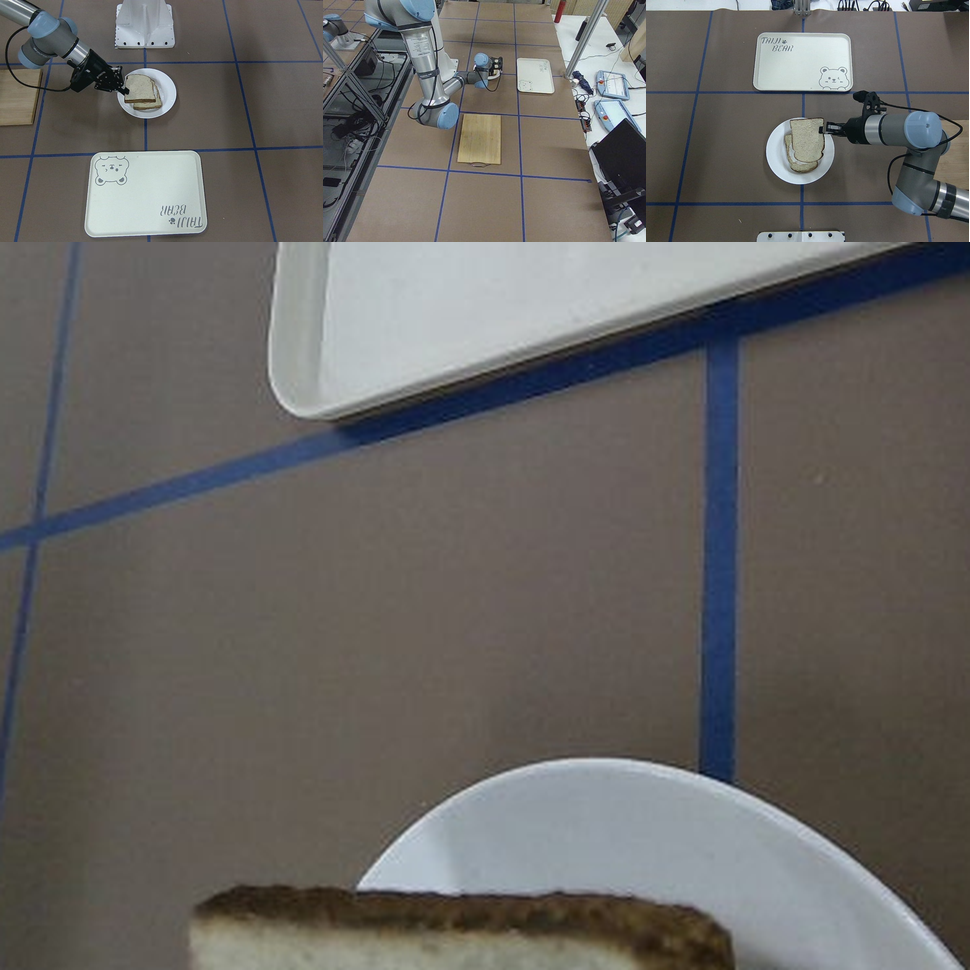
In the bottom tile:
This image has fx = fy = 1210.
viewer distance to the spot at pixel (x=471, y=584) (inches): 14.4
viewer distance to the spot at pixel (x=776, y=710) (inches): 11.1
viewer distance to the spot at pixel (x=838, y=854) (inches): 8.9
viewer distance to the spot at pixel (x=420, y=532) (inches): 15.3
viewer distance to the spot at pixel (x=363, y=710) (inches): 15.5
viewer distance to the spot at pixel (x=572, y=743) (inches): 12.9
